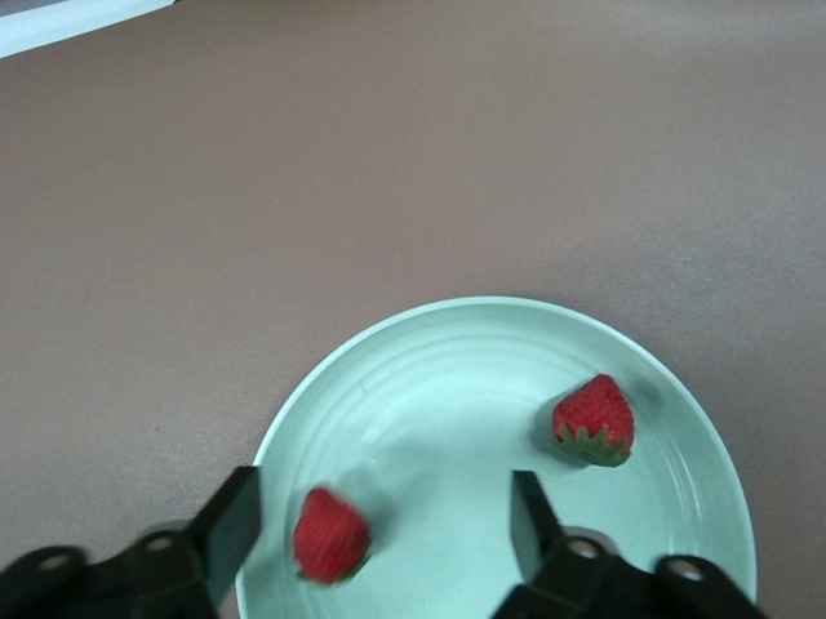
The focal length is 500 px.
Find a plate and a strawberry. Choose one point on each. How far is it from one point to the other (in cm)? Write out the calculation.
Plate: at (417, 419), depth: about 21.8 cm
Strawberry: at (591, 422), depth: about 19.3 cm
Offset across the image: about 6.8 cm
Depth offset = 21.8 - 19.3 = 2.5 cm
Total distance = sqrt(offset across the image^2 + depth offset^2) = sqrt(6.8^2 + 2.5^2) = 7.2 cm
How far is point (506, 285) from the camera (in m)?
0.231
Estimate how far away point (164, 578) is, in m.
0.092
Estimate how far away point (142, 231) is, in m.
0.238
